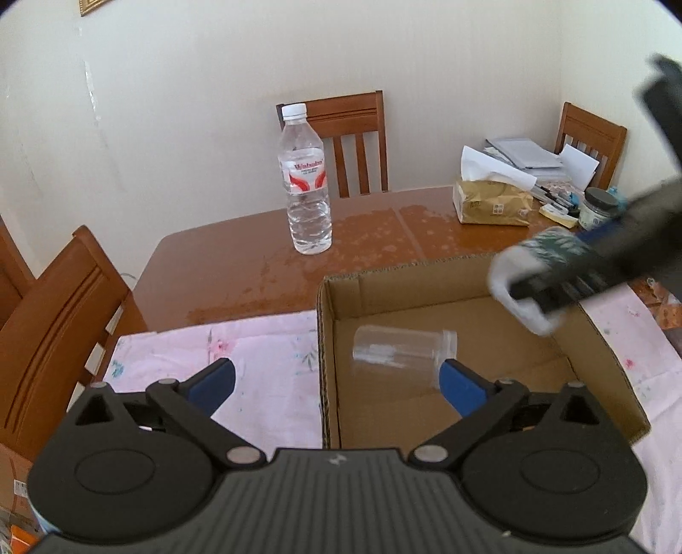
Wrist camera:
dist the tissue pack seen at (490,205) to the dark-lidded jar seen at (599,209)? (Unit: centimetres) Reply in plain English. Answer: The vector from the tissue pack seen at (490,205) to the dark-lidded jar seen at (599,209) has a length of 21.3 centimetres.
the depth at the tissue pack seen at (490,205)? (Unit: centimetres) Reply in plain English. Answer: The camera depth at the tissue pack seen at (490,205) is 46.3 centimetres.
In terms of distance to the camera, which is greater: the dark-lidded jar seen at (599,209) or the spot at pixel (426,99)? Reply in plain English. Answer: Comparing the dark-lidded jar seen at (599,209) with the spot at pixel (426,99), the object at greater depth is the spot at pixel (426,99).
Work out whether the spot at pixel (261,418) or the spot at pixel (289,183) is the more distant one. Reply in plain English. Answer: Between the spot at pixel (261,418) and the spot at pixel (289,183), the greater distance from the camera belongs to the spot at pixel (289,183).
Calculate the distance from the spot at pixel (510,83) to the spot at pixel (426,99). (Unit: centimetres) Reply in plain English. Answer: Straight-line distance, the spot at pixel (510,83) to the spot at pixel (426,99): 43.2 centimetres.
Estimate depth: the spot at pixel (478,93). (Unit: centimetres) Reply in plain English. Answer: Measured from the camera, the spot at pixel (478,93) is 104.9 centimetres away.
